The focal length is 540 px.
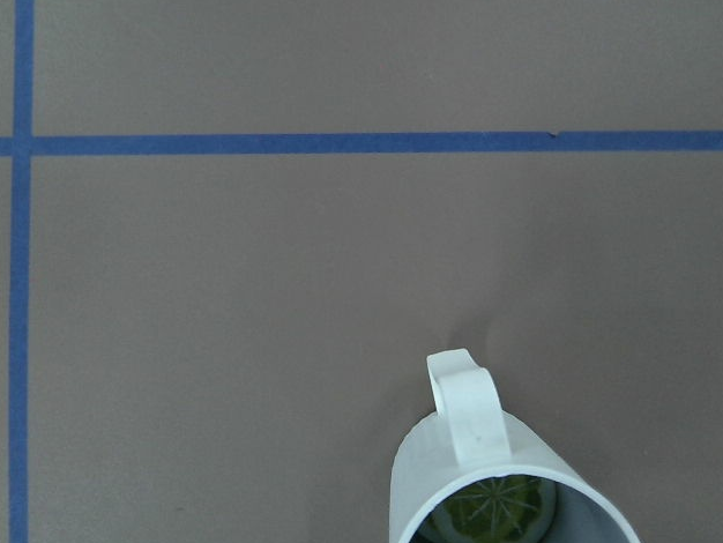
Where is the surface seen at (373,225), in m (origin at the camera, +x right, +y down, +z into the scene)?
(0.006, -0.023, 0.266)

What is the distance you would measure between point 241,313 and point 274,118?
99 millimetres

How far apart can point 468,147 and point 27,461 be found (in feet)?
0.90

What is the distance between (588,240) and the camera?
0.855ft

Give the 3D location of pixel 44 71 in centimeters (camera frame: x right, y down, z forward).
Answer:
(-16.3, -10.3, 27.6)

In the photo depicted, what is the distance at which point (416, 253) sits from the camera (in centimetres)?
26.5

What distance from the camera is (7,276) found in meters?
0.27

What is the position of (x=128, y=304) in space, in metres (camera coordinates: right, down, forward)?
(-0.117, 0.017, 0.271)

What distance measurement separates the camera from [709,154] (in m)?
0.26

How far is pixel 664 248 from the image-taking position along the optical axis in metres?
0.26

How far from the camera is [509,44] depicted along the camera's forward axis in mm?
265

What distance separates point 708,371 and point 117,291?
0.29m

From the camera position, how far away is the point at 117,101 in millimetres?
273

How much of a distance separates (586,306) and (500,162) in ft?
0.27

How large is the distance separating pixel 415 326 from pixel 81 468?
7.21 inches

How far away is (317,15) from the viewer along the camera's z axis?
0.27m

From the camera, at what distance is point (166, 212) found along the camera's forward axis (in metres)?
0.27

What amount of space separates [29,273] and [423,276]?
0.20 metres
